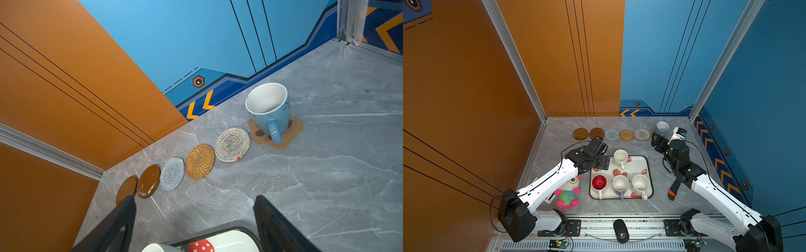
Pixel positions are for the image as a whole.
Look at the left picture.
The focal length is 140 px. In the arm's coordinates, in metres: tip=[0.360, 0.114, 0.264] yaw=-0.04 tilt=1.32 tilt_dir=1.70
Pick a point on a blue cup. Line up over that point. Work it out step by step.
Blue cup: at (269, 113)
Where the gripper would land: (278, 247)
Error right in the picture ≈ 0.075 m, ignoring height (the point only appears left of the landing spot because of the viewpoint)
Error up in the picture ≈ 0.172 m
Picture right, in the arm's axes = (cos(yaw), sin(yaw)) = (cos(-0.04), sin(-0.04)) = (0.999, -0.040)
Picture up, in the arm's axes = (-sin(yaw), cos(yaw)) = (0.040, 0.999)
Move = error right × picture right + error up × picture up = 0.075 × (0.999, -0.040) + 0.172 × (0.040, 0.999) = (0.082, 0.169) m
Goal = tip + move = (0.360, 0.114) + (0.082, 0.169) = (0.442, 0.283) m
Length of the move = √(0.082² + 0.169²) = 0.188 m
Lined up to begin with (within 0.02 m)? 0.188 ≥ 0.02, so no
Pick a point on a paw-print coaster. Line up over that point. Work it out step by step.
Paw-print coaster: at (295, 127)
Where the gripper would land: (278, 247)
Error right in the picture ≈ 0.119 m
Error up in the picture ≈ 0.194 m
Picture right, in the arm's axes = (cos(yaw), sin(yaw)) = (cos(-0.04), sin(-0.04)) = (0.999, -0.040)
Picture up, in the arm's axes = (-sin(yaw), cos(yaw)) = (0.040, 0.999)
Move = error right × picture right + error up × picture up = 0.119 × (0.999, -0.040) + 0.194 × (0.040, 0.999) = (0.127, 0.189) m
Goal = tip + move = (0.360, 0.114) + (0.127, 0.189) = (0.487, 0.303) m
Length of the move = √(0.127² + 0.189²) = 0.228 m
Lined up to begin with (within 0.02 m)? 0.228 ≥ 0.02, so no
